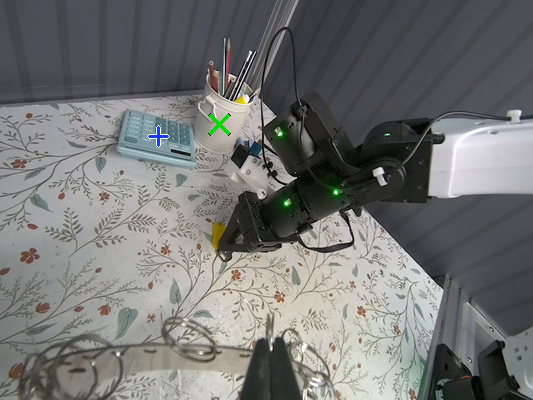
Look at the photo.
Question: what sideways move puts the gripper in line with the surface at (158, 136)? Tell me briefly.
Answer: Probably 187 mm left.

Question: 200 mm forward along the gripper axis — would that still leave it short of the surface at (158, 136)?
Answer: Yes.

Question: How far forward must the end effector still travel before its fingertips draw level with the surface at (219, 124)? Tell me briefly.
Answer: Roughly 430 mm.

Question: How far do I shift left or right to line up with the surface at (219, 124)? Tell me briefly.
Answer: 85 mm left or so.

